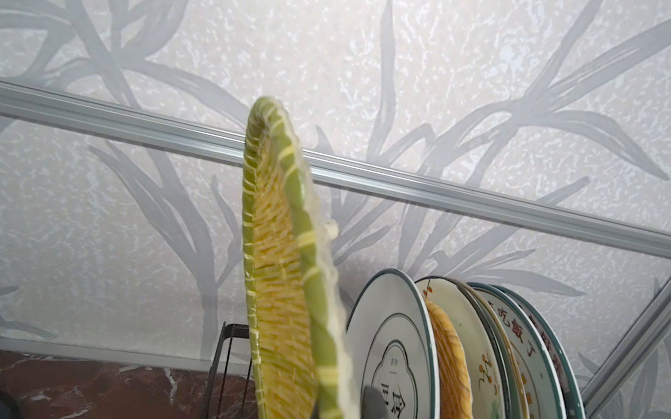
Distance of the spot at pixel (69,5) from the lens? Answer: 38.9 centimeters, roughly.
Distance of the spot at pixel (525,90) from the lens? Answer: 45.6 centimeters, roughly.
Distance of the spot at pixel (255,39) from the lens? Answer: 41.4 centimeters, roughly.
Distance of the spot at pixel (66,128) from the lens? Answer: 44.7 centimeters, roughly.
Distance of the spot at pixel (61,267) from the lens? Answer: 53.6 centimeters, roughly.
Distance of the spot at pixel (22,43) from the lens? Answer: 40.2 centimeters, roughly.
